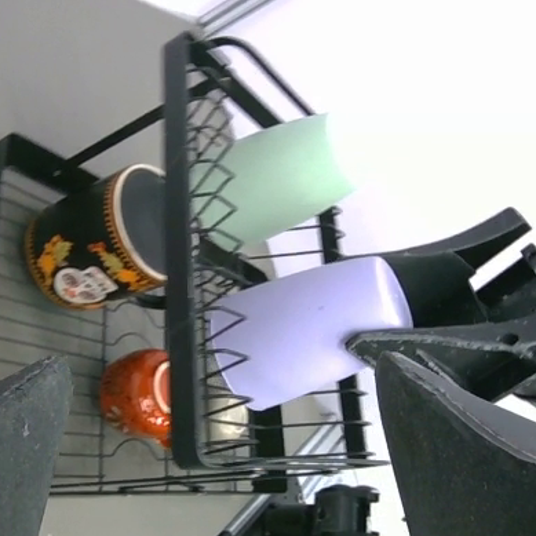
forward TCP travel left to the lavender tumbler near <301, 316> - 109 mm.
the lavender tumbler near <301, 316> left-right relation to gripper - Right.
